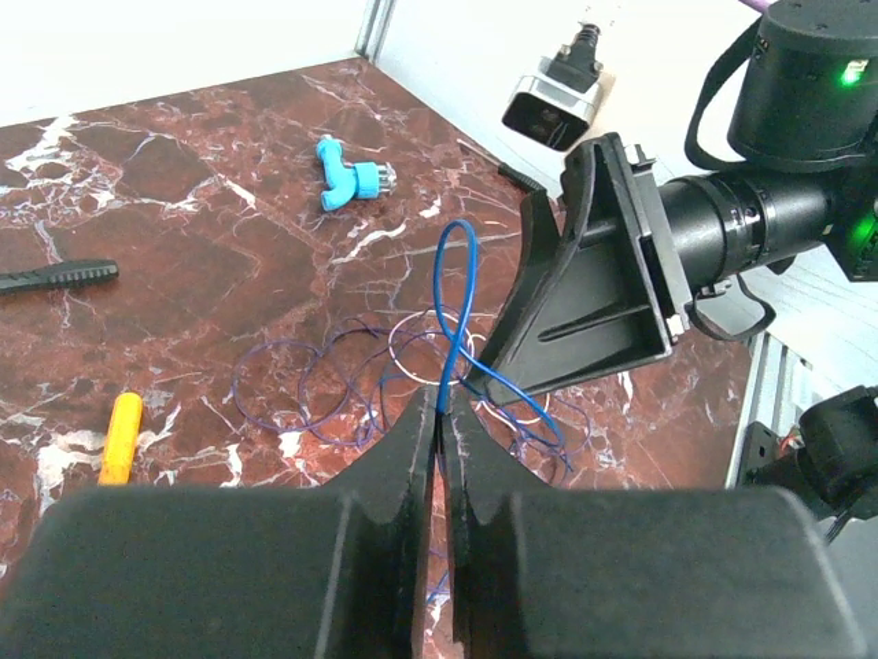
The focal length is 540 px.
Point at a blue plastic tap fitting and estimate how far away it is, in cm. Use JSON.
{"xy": [364, 179], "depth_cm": 55.6}
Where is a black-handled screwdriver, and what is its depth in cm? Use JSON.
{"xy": [519, 179], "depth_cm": 71.9}
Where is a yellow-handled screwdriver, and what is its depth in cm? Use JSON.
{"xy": [120, 446], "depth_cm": 31.9}
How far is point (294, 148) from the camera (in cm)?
59.2
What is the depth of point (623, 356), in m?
0.230
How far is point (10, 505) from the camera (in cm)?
29.4
